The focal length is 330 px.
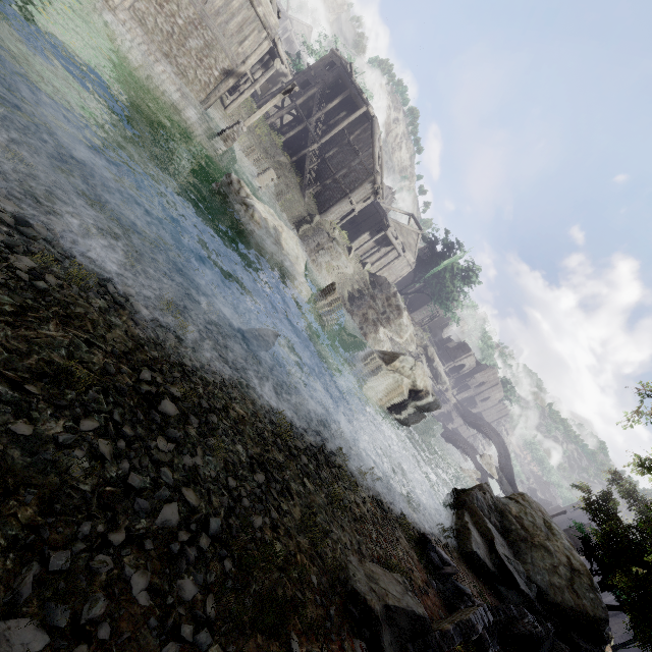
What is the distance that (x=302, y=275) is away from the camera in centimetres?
1595

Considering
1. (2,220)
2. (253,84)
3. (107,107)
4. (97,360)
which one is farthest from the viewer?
(253,84)

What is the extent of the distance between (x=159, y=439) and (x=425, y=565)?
7354 millimetres

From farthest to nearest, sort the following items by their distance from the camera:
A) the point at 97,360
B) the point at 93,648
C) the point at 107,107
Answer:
the point at 107,107 > the point at 97,360 > the point at 93,648

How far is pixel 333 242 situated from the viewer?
3136cm

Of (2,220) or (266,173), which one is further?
(266,173)

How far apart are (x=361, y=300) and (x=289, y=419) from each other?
90.8ft

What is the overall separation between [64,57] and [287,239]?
375 inches

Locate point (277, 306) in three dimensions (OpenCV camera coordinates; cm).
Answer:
(-208, -85, 1402)

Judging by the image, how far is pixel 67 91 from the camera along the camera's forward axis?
8.92m

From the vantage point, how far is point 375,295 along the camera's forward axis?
37.8 meters

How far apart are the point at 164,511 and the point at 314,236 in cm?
2820

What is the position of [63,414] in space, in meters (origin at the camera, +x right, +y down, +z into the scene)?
(-2.32, 0.78, 2.89)

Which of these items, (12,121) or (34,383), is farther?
(12,121)

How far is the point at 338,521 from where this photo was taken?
5590 millimetres

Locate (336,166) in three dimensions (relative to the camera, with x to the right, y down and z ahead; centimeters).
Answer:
(106, -1582, 3234)

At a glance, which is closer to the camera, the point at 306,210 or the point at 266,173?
the point at 266,173

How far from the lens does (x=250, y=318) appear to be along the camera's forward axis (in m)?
9.69

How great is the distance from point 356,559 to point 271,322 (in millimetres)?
8285

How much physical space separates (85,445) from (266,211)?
14.1m

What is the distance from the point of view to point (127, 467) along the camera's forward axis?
118 inches

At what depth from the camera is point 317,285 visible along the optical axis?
76.6 ft

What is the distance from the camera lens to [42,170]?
581 cm
